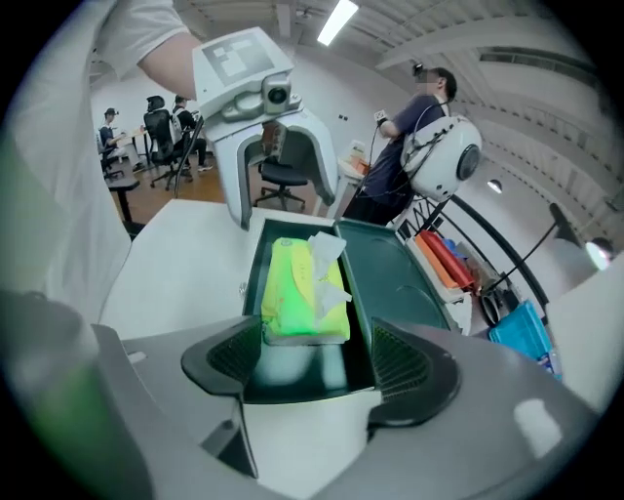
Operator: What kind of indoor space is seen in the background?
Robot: It is an office or lab-like workspace with white walls, desks and office chairs.
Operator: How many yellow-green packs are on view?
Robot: There is one yellow-green pack.
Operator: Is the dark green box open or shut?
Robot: Open
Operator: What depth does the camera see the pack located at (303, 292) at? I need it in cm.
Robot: 14.9
